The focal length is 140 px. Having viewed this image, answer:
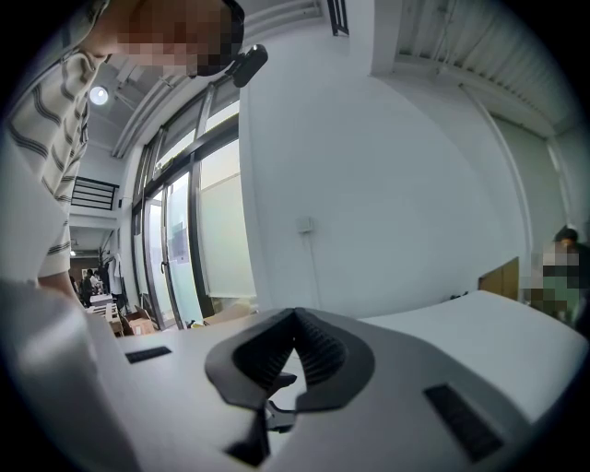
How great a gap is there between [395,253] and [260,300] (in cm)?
80.5

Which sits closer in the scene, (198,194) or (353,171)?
(353,171)

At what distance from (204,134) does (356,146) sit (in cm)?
178.0

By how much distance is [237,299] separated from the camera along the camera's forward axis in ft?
4.10

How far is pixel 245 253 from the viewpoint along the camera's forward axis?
119.9cm

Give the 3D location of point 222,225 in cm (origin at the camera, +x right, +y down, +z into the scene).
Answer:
(-73.8, -12.1, 129.0)

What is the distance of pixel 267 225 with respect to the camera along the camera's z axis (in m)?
0.81

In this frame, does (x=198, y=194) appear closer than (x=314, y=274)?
No

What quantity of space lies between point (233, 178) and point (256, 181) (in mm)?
634

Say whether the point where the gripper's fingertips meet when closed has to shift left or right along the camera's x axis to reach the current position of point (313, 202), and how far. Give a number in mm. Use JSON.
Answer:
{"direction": "right", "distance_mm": 100}

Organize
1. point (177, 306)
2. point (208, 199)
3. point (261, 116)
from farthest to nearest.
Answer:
point (177, 306) → point (208, 199) → point (261, 116)

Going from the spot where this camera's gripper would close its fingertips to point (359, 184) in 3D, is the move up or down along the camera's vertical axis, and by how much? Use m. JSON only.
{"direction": "up", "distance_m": 0.333}

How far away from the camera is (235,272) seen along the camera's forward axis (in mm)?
1236

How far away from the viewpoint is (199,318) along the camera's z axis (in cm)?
138.1

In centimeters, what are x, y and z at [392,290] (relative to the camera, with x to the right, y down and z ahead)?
(49.9, 27.9, 62.0)

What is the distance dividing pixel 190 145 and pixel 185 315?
90.66 inches

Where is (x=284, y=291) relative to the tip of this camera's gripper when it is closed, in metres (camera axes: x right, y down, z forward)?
(-0.065, 0.262, 0.669)

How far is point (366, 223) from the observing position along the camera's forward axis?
0.67m

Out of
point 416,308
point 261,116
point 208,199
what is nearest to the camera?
point 416,308

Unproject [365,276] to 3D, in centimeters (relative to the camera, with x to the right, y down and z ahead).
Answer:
(35.4, 19.9, 66.3)

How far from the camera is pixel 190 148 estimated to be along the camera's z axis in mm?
1359

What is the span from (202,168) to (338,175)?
168.2cm

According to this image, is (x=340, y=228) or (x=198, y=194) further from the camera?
(x=198, y=194)

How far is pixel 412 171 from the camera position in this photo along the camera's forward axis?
600mm

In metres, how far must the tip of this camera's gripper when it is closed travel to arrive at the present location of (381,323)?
0.61

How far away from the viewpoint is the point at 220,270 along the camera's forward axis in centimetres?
129.0

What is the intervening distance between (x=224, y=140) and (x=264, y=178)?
42.70 inches
